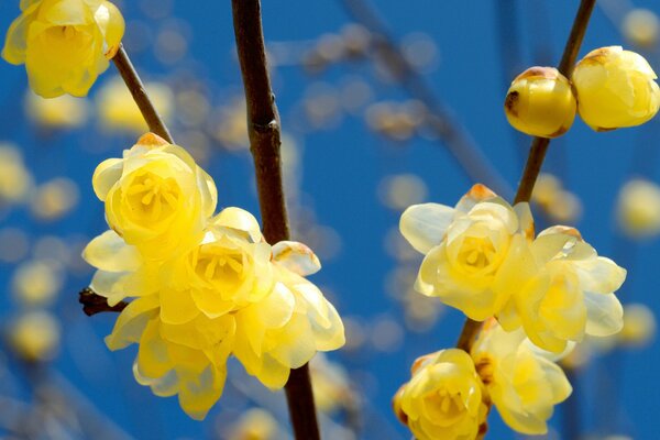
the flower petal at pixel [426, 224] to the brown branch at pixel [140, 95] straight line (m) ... 0.044
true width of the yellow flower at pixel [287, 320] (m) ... 0.019
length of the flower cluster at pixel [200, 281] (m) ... 0.038
